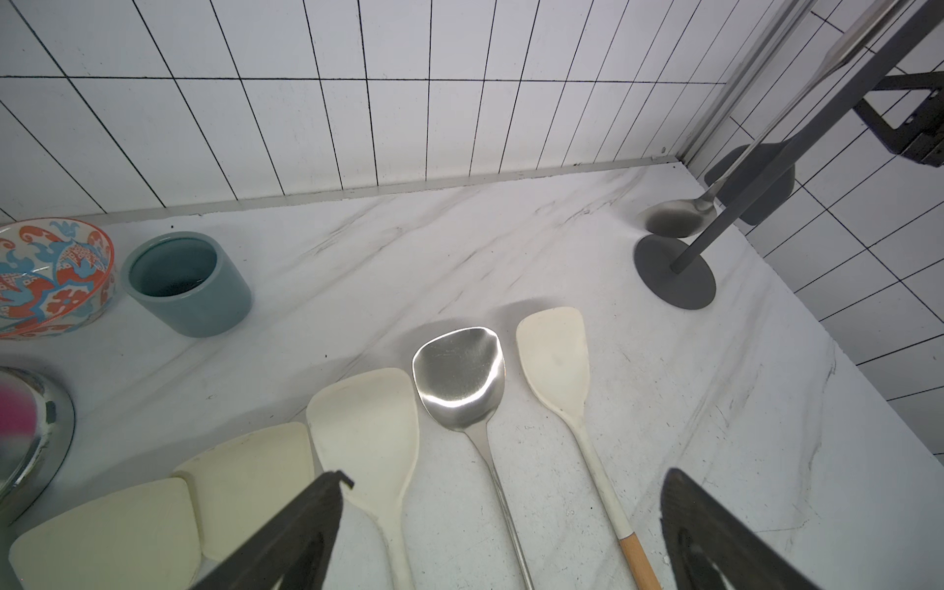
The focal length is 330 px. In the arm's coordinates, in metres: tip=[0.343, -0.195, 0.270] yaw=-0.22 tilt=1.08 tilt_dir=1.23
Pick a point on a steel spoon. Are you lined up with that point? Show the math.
Steel spoon: at (460, 361)
Going straight down, the gripper lands at: (427, 520)
Offset right in the image: about 0.020 m
Offset up in the image: about 0.131 m
Image right, in the arm's axes = (cos(yaw), sin(yaw)) = (cos(-0.22), sin(-0.22)) = (0.976, -0.218)
Image up, in the arm's axes = (-sin(yaw), cos(yaw)) = (0.218, 0.976)
Move = offset right * image right + offset up * image up = 0.020 * (0.976, -0.218) + 0.131 * (0.218, 0.976) = (0.048, 0.123) m
Goal = tip + move = (0.343, -0.195) + (0.048, 0.123) = (0.391, -0.072) m
Distance to move = sqrt(0.048^2 + 0.123^2) = 0.132 m
Lined up (within 0.02 m)? 0.132 >= 0.02, so no
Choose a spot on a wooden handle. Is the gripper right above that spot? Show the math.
Wooden handle: at (637, 558)
Going straight down, the gripper lands at: (427, 520)
Offset right in the image: about 0.197 m
Offset up in the image: about -0.029 m
Image right, in the arm's axes = (cos(yaw), sin(yaw)) = (cos(-0.22), sin(-0.22)) = (0.976, -0.218)
Image up, in the arm's axes = (-sin(yaw), cos(yaw)) = (0.218, 0.976)
Move = offset right * image right + offset up * image up = 0.197 * (0.976, -0.218) + (-0.029) * (0.218, 0.976) = (0.186, -0.071) m
Goal = tip + move = (0.343, -0.195) + (0.186, -0.071) = (0.529, -0.266) m
Distance to move = sqrt(0.186^2 + (-0.071)^2) = 0.199 m
Lined up (within 0.02 m)? 0.199 >= 0.02, so no
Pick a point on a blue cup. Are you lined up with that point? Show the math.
Blue cup: at (182, 277)
Going straight down, the gripper lands at: (427, 520)
Offset right in the image: about -0.265 m
Offset up in the image: about 0.191 m
Image right, in the arm's axes = (cos(yaw), sin(yaw)) = (cos(-0.22), sin(-0.22)) = (0.976, -0.218)
Image up, in the arm's axes = (-sin(yaw), cos(yaw)) = (0.218, 0.976)
Move = offset right * image right + offset up * image up = -0.265 * (0.976, -0.218) + 0.191 * (0.218, 0.976) = (-0.217, 0.244) m
Goal = tip + move = (0.343, -0.195) + (-0.217, 0.244) = (0.126, 0.049) m
Distance to move = sqrt((-0.217)^2 + 0.244^2) = 0.327 m
Lined up (within 0.02 m)? 0.327 >= 0.02, so no
